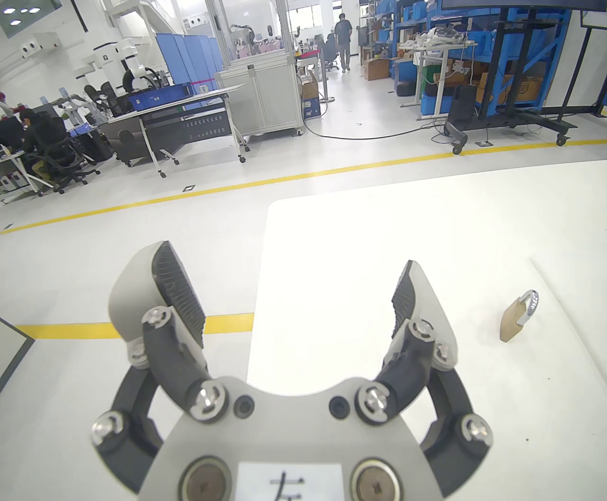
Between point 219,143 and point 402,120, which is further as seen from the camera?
point 219,143

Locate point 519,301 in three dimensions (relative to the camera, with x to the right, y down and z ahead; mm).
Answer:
(252, 57, 239)

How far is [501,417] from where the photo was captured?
20.3 centimetres

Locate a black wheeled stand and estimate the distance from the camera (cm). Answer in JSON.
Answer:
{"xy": [512, 118], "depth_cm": 194.9}

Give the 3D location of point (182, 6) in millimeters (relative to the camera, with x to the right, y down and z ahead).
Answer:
(-2285, -4951, 4161)

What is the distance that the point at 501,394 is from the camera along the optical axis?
0.708 feet

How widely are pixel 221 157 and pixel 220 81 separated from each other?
0.874 meters

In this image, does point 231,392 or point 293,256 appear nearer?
point 231,392

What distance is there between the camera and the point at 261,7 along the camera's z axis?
2380 millimetres

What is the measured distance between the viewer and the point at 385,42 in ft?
14.491

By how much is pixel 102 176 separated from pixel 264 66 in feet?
9.406

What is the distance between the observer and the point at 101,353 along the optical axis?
113.6cm

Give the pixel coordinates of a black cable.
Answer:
(370,137)

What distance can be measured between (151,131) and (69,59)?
2.843 metres

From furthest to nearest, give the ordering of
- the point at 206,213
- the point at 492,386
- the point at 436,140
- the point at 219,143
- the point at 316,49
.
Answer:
the point at 316,49 > the point at 219,143 > the point at 436,140 > the point at 206,213 > the point at 492,386

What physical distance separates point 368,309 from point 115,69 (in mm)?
4352

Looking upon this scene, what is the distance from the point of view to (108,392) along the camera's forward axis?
0.986m

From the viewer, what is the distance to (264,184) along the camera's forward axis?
7.089ft

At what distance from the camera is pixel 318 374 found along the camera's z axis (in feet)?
0.871
